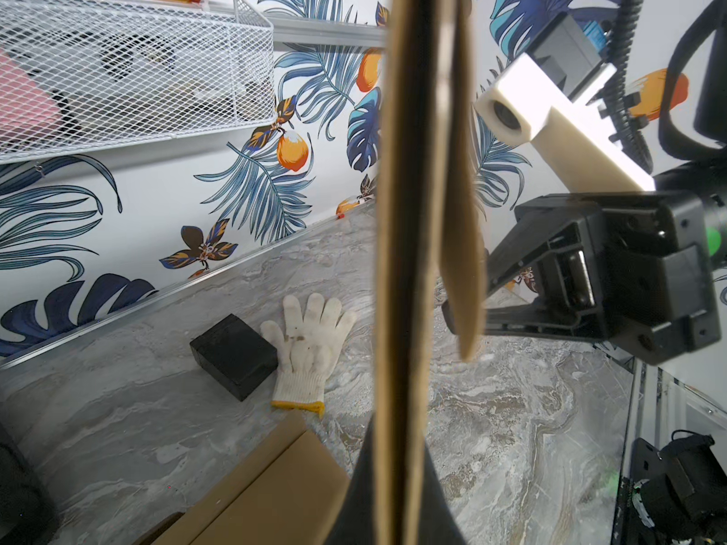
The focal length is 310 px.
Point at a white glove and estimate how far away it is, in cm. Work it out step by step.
Pixel: (310, 343)
Edge pixels: (278, 407), (318, 294)
Size in the image = sqrt((318 - 278)^2 + (407 - 294)^2) = 120 px
Physical size: about 20.5 cm
Distance from the camera = focal length * physical size / size in the image = 310 * 20.5 / 120 = 53.0 cm
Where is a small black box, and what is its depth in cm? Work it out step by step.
Pixel: (235, 354)
Edge pixels: (208, 330), (263, 380)
Size in the image = sqrt((263 - 208)^2 + (380 - 330)^2) = 74 px
Physical size: about 10.9 cm
Distance from the camera = focal length * physical size / size in the image = 310 * 10.9 / 74 = 45.7 cm
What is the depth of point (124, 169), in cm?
41.1
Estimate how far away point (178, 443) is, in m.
0.383
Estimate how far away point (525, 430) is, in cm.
49.7
